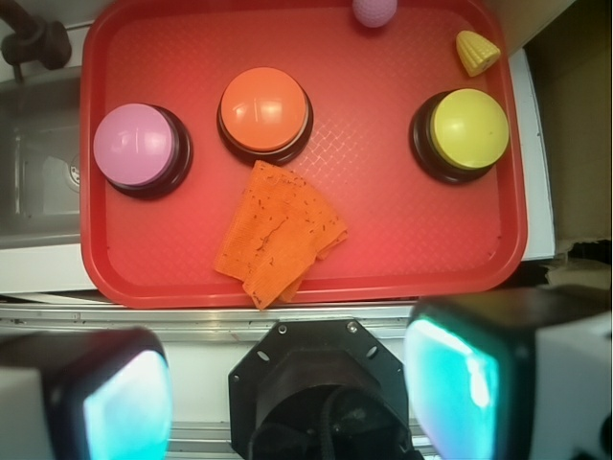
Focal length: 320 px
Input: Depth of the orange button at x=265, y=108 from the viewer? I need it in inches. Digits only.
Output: 10.3
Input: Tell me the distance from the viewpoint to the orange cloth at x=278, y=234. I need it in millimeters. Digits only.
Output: 267
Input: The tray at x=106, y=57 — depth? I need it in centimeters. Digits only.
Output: 29.2
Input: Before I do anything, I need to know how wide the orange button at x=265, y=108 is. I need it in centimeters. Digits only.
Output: 7.5
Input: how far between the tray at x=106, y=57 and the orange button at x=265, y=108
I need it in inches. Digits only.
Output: 6.9
